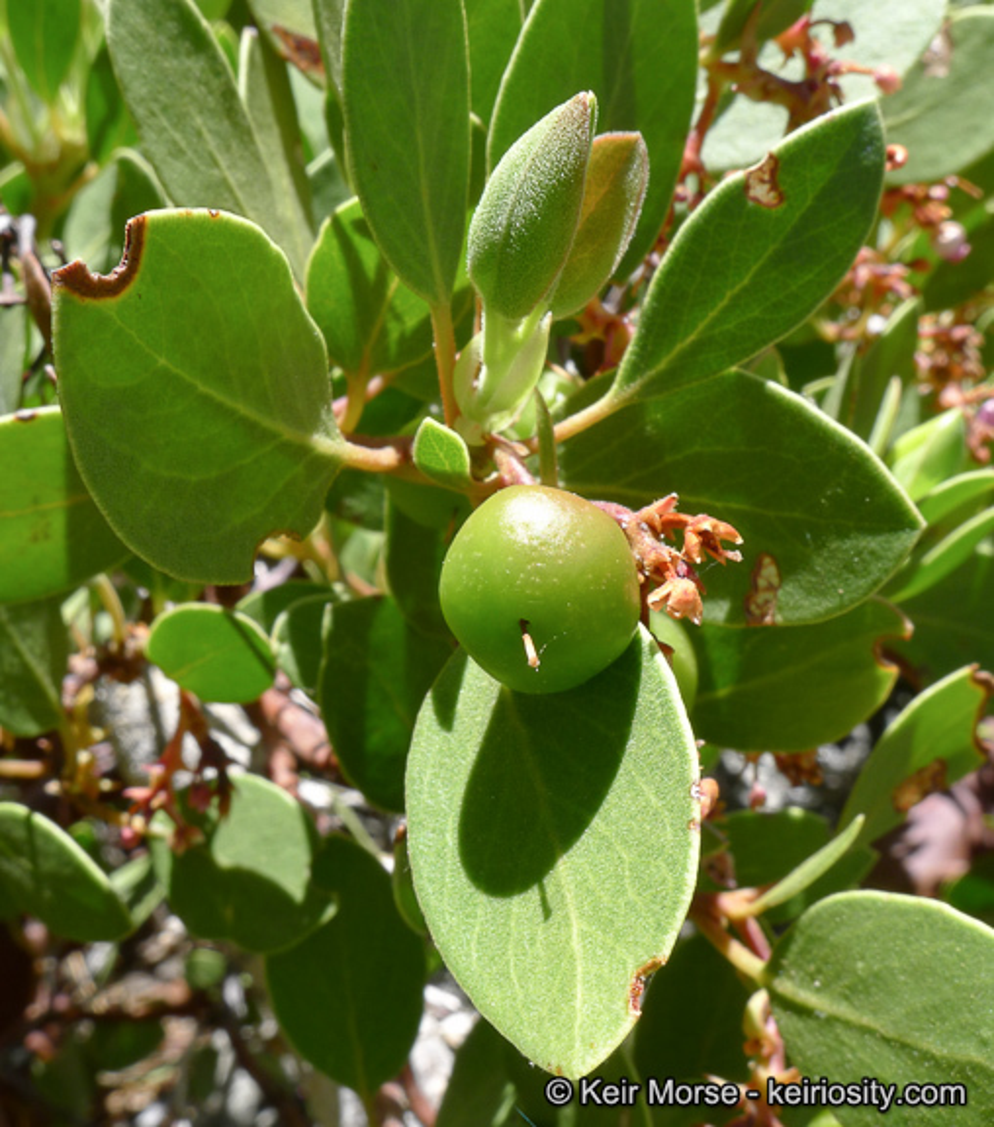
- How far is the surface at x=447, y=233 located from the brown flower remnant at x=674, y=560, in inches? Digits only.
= 1
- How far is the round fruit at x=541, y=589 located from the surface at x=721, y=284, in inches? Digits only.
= 1
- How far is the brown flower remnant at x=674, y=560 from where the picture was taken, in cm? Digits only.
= 8
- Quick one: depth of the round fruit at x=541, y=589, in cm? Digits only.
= 8
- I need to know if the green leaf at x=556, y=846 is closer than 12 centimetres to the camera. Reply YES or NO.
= YES
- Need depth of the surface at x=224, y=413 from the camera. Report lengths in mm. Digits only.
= 86
